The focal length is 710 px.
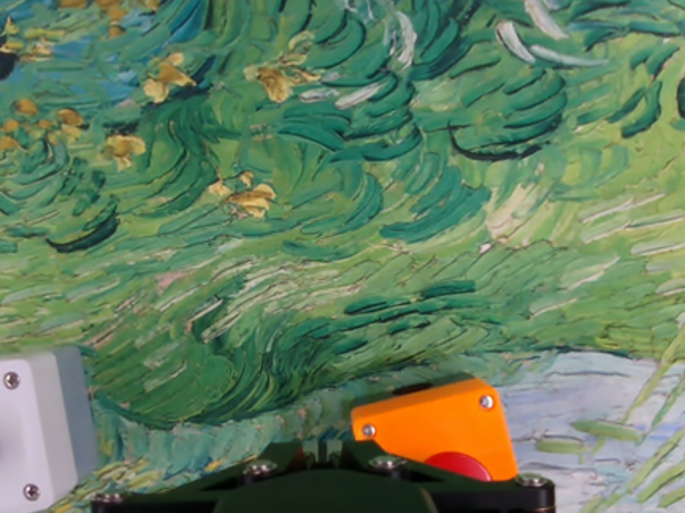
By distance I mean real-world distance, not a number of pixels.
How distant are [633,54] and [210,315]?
11.22 inches

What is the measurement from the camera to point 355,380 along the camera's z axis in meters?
0.41

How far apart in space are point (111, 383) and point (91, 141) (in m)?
0.14

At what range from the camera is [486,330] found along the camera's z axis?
41.1cm

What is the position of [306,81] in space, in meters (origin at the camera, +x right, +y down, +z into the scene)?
(-0.021, -0.100, 0.413)

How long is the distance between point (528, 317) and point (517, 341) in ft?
0.05

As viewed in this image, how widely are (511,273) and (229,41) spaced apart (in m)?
0.21

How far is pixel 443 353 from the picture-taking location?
410 millimetres

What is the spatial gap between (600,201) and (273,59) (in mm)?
204

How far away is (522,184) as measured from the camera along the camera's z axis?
41.4 cm

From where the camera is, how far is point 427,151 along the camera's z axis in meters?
0.41

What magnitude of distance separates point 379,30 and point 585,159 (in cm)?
13.9

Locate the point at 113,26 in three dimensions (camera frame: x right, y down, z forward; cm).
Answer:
(-13.1, -13.2, 41.1)

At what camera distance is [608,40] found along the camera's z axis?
0.42 m

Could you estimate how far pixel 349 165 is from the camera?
412 millimetres

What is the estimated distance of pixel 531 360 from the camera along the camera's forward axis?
411 millimetres

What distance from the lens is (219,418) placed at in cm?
40.6

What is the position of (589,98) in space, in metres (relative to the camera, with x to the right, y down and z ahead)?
(0.141, -0.090, 0.416)
